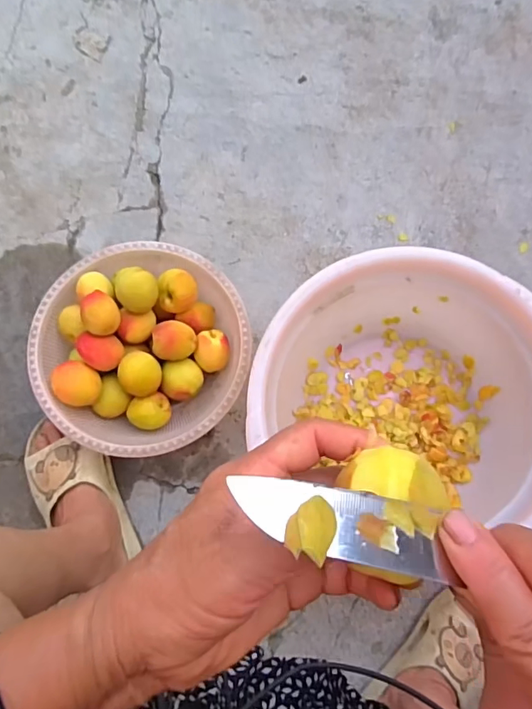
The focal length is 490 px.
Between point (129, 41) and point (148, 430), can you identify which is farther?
point (129, 41)

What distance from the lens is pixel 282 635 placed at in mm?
610

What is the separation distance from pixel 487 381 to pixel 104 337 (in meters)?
0.511

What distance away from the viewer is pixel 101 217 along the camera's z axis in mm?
772

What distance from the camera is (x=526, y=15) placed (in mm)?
838

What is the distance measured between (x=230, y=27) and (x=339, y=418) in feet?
2.183

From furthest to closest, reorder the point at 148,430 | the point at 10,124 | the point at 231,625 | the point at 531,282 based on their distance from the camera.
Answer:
the point at 10,124 > the point at 531,282 > the point at 148,430 > the point at 231,625

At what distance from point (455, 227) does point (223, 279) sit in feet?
1.209

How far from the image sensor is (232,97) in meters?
0.814

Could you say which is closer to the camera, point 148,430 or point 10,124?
point 148,430

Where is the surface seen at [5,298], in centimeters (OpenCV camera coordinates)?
(-37.5, -8.0, 73.4)

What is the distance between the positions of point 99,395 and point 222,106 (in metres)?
0.498

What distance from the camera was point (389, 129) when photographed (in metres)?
0.797

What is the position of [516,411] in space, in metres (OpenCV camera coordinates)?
(0.325, 0.074, 0.624)

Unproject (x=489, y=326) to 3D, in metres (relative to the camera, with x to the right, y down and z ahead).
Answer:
(0.293, -0.037, 0.637)

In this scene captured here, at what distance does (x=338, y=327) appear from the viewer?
2.244 ft

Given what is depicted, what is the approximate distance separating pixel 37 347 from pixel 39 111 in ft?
1.403

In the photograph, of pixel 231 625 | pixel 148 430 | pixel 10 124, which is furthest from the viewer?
pixel 10 124

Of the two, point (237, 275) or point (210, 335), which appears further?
point (237, 275)

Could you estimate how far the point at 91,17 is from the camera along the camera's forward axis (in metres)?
0.864

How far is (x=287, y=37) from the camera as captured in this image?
2.750 feet

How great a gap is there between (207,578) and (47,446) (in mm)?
535

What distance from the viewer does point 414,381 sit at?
0.685 m
